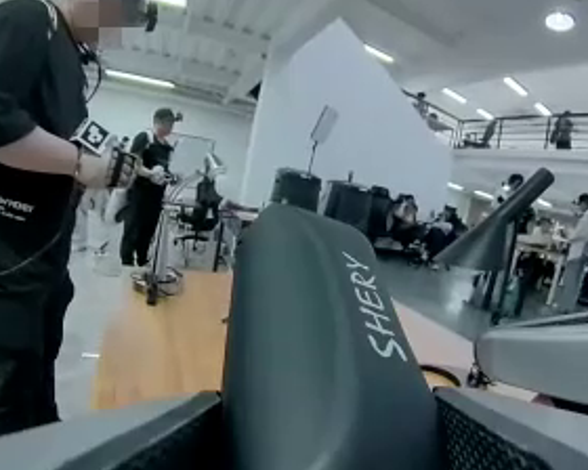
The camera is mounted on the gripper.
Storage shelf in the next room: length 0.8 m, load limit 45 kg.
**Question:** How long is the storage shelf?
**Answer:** The storage shelf is 0.8 m long.

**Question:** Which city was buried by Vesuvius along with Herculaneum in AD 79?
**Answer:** Pompeii was buried along with Herculaneum when Vesuvius erupted in AD 79.

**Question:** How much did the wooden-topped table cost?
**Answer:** I can't tell the table's price from a photo.

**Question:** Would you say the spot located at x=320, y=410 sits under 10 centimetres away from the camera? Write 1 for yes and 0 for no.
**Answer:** 1

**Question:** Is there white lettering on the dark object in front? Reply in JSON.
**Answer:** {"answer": "yes"}

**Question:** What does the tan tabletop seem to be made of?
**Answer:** Wood or wood laminate

